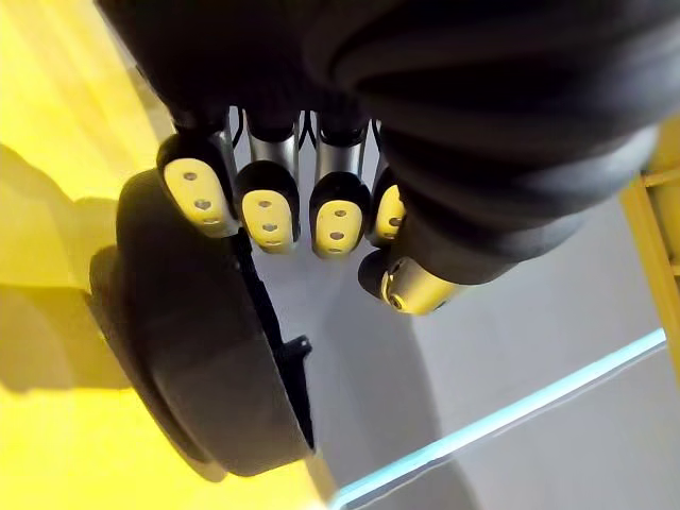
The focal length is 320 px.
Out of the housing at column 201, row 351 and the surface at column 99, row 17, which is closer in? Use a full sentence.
Looking at the housing at column 201, row 351 and the surface at column 99, row 17, the camera sits closer to the housing at column 201, row 351.

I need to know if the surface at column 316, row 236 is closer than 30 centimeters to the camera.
Yep

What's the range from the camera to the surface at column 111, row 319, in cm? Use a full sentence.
The depth of the surface at column 111, row 319 is 13.3 centimeters.

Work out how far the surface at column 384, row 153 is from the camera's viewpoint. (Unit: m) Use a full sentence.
Measured from the camera, the surface at column 384, row 153 is 0.070 meters away.

